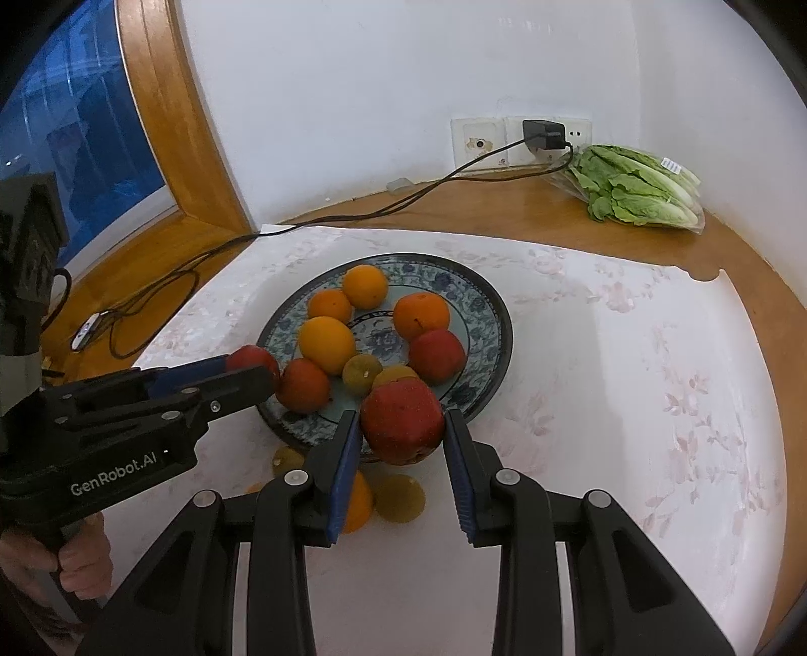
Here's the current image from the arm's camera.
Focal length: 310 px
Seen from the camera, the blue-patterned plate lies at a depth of 20.4 cm.
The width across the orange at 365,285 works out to 3.1 cm.
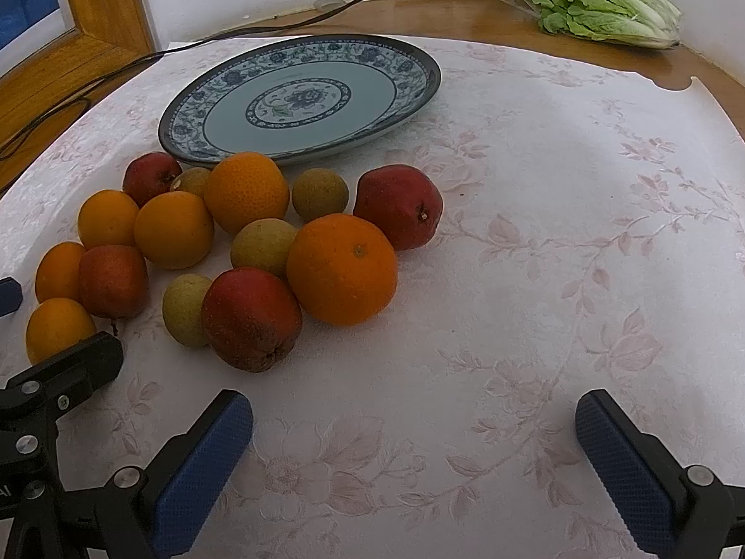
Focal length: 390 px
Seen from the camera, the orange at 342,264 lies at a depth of 11.1 cm.
